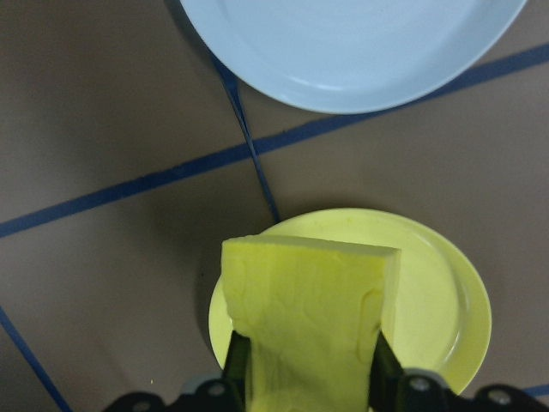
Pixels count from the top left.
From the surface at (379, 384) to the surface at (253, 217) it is 6 in.
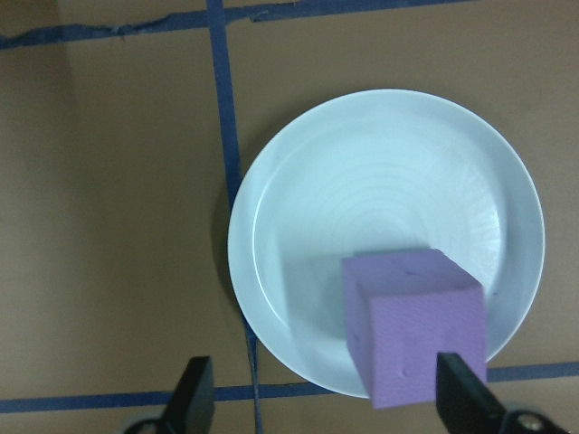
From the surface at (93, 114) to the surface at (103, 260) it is 4 in.
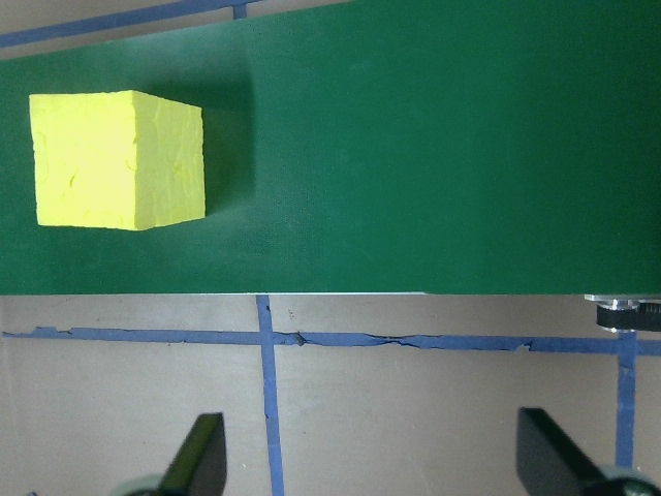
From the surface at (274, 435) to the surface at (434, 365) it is 5 in.
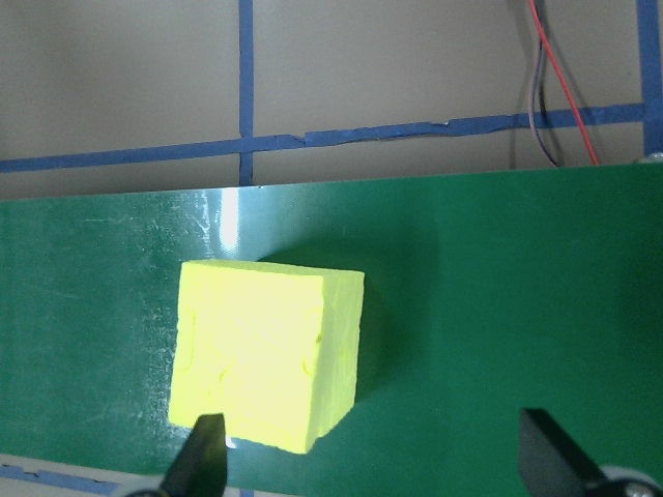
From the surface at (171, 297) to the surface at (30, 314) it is 4 in.
